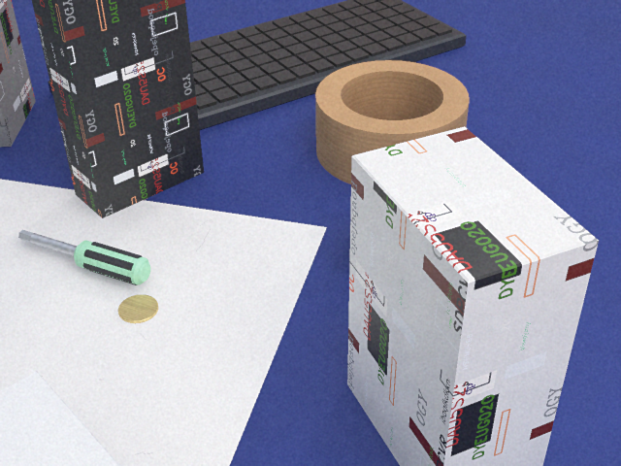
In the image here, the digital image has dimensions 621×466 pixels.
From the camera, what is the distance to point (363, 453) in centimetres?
42.4

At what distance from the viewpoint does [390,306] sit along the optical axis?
37.4 centimetres

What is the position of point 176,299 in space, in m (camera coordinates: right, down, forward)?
(-0.083, 0.041, 0.517)

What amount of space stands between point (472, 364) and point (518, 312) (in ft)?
0.092

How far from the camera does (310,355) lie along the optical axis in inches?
18.84

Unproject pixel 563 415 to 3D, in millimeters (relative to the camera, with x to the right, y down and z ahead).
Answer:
(133, 96, 442)

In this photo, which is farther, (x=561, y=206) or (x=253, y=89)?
(x=253, y=89)

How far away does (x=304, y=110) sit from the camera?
2.304 feet

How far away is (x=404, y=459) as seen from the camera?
0.409 meters

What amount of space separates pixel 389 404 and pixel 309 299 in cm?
12.3

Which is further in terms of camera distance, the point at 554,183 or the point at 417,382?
the point at 554,183

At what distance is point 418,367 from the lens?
0.363 m

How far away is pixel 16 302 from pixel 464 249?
31.4 cm

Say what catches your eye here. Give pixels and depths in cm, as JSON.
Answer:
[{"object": "screwdriver", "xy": [98, 257], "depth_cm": 52.4}, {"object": "coin", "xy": [138, 309], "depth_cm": 50.8}]

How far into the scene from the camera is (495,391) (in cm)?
35.0

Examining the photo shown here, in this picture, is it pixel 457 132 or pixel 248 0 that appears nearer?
pixel 457 132

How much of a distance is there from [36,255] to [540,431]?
34.0 cm

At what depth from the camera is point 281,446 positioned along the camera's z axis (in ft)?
1.406
